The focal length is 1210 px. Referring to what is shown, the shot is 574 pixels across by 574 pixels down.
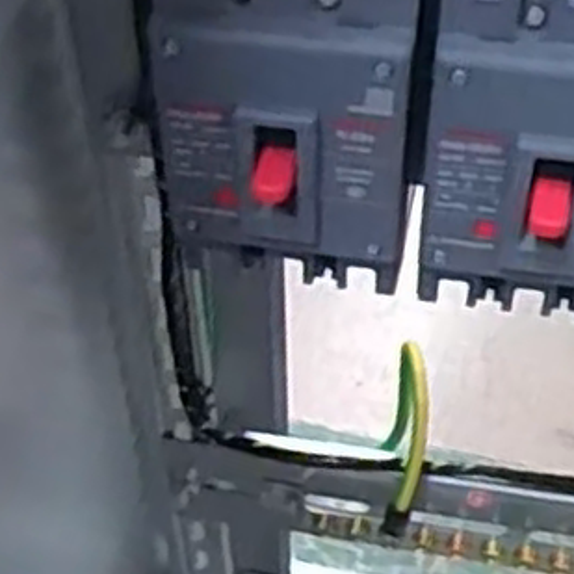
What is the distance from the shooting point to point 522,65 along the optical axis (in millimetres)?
334

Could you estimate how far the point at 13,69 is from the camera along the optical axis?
42.1cm

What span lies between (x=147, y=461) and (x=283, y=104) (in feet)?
1.09

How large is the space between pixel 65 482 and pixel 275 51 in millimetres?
266

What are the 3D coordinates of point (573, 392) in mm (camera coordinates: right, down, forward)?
(274, 102, 1160)

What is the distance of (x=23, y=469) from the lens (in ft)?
1.63

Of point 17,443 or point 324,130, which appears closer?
point 324,130

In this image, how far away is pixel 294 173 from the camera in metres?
0.37

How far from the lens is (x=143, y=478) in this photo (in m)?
0.64

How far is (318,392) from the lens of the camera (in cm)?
120.1

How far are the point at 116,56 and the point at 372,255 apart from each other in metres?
0.12

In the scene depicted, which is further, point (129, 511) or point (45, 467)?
point (129, 511)

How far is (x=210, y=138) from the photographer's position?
1.198 ft

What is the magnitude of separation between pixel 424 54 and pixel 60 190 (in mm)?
188

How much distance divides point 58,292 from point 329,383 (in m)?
0.72

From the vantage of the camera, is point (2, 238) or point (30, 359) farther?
point (30, 359)

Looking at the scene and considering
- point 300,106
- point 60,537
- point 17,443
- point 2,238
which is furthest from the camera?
point 60,537

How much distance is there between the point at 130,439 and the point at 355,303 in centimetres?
59.0

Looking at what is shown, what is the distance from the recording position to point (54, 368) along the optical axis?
511mm

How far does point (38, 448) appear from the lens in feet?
1.67

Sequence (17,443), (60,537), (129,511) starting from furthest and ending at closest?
(129,511), (60,537), (17,443)

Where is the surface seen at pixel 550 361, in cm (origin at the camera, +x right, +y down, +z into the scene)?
(25.3, 7.2, 116.3)

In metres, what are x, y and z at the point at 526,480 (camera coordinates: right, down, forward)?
(0.115, 0.093, 0.579)
